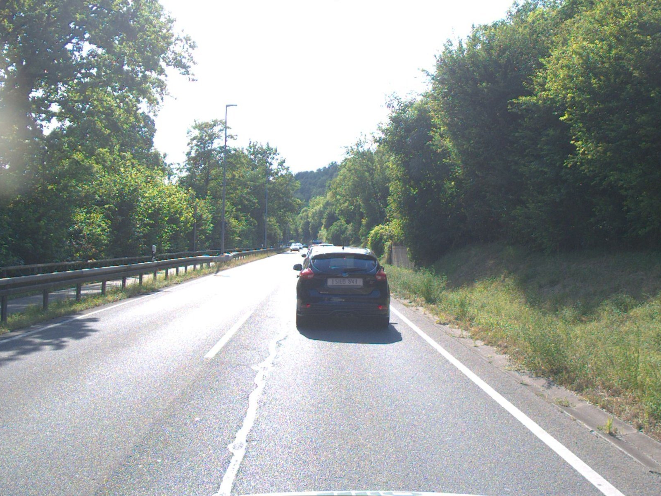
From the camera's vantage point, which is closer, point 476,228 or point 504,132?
point 504,132

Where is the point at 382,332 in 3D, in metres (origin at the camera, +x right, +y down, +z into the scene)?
(0.91, 1.42, 11.79)

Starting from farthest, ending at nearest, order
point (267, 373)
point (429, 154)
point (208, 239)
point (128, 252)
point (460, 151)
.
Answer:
point (208, 239)
point (128, 252)
point (429, 154)
point (460, 151)
point (267, 373)

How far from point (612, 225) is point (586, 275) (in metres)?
2.09

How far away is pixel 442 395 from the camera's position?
22.2ft

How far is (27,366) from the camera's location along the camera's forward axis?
819cm

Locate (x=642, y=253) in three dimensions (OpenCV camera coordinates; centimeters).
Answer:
(639, 11, 1362)

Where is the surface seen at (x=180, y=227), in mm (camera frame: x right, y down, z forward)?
(-9655, -1266, 43055)

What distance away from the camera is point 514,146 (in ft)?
64.1

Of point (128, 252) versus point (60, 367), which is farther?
point (128, 252)

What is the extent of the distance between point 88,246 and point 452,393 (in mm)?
21570

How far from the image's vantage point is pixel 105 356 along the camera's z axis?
9.05 m

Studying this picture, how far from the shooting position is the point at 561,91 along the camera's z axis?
14491 millimetres

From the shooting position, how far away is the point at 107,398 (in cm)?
657

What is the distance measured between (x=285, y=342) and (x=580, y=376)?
15.0 ft

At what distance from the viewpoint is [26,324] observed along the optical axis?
40.1 ft

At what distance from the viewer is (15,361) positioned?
8694mm

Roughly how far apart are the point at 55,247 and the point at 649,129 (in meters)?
18.5

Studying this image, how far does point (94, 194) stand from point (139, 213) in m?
5.03

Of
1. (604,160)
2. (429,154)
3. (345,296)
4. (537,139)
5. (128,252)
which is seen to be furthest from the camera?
(128,252)

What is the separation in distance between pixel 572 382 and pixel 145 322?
8.32 metres

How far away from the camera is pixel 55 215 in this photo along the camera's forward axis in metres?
23.9

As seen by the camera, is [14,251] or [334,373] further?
[14,251]
